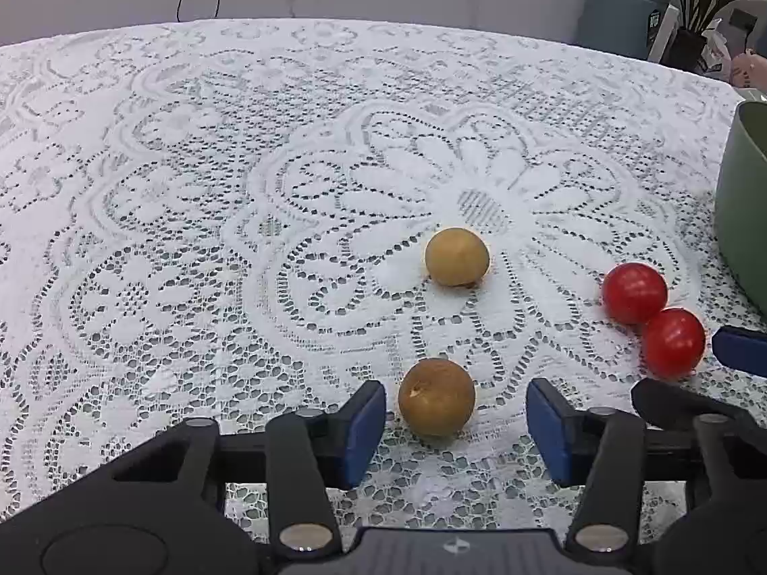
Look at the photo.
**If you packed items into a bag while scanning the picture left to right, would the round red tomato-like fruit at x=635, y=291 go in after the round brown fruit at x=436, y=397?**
Yes.

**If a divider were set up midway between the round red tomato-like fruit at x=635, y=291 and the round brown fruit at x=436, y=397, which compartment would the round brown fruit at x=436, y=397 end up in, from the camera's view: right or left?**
Left.

